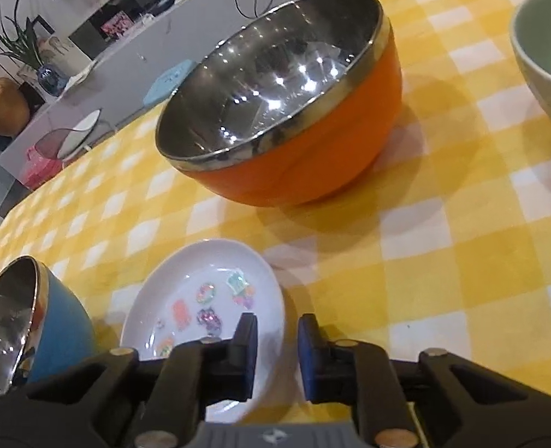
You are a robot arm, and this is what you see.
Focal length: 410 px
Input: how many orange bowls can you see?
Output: there's just one orange bowl.
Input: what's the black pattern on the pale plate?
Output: the pattern on the pale plate isn't black, it's in soft pastel colors like pink and green.
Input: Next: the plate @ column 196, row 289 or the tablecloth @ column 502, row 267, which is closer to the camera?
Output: The tablecloth
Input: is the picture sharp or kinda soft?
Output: a bit soft
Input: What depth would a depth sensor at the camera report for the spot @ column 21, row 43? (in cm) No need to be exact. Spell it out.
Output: One hundred sixty-one centimetres
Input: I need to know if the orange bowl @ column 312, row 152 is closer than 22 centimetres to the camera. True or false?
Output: True
